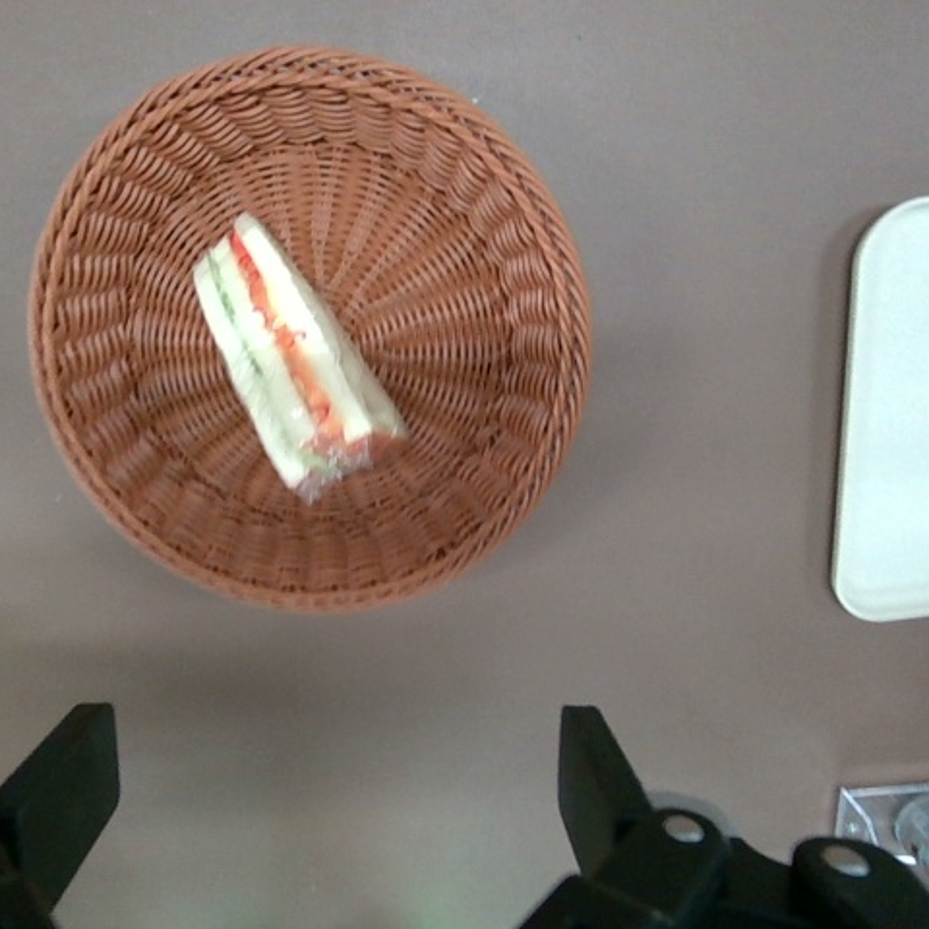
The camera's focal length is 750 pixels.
1. Edge to edge, how wide is the basket?
28.7cm
